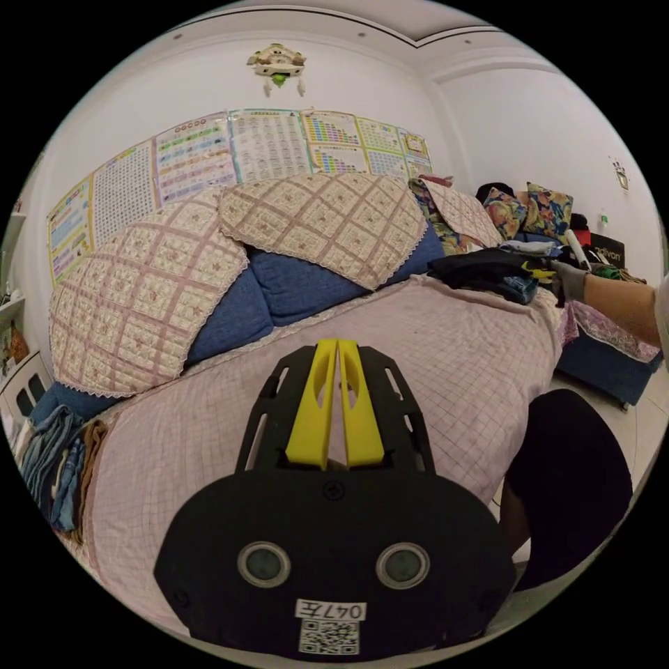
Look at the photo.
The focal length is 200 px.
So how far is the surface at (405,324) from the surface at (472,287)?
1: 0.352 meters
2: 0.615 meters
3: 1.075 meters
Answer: 1
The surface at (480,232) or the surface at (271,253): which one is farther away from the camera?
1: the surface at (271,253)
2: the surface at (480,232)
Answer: 2
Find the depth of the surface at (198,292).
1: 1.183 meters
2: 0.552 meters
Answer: 2
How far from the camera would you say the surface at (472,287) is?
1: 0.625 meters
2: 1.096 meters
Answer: 1
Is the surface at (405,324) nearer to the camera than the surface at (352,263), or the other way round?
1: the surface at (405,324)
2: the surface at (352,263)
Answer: 1
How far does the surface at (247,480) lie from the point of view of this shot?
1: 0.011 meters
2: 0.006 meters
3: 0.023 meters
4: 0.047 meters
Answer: 4
